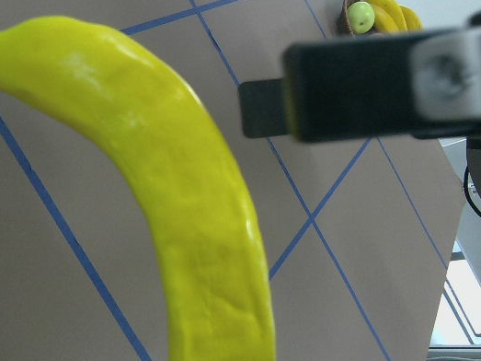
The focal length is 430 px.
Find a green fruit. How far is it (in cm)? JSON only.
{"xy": [361, 12], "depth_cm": 102.3}
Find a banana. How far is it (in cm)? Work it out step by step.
Pixel: (77, 71)
Opposite edges: (8, 29), (274, 346)
Size in pixels = √((274 - 8)² + (346 - 29)²) = 414 px
Actual size ≈ 13.1 cm
Distance from the camera = focal length · actual size / size in pixels = 430 · 13.1 / 414 = 13.6 cm
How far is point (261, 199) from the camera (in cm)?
66.1
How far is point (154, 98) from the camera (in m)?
0.129
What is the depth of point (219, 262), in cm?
13.0
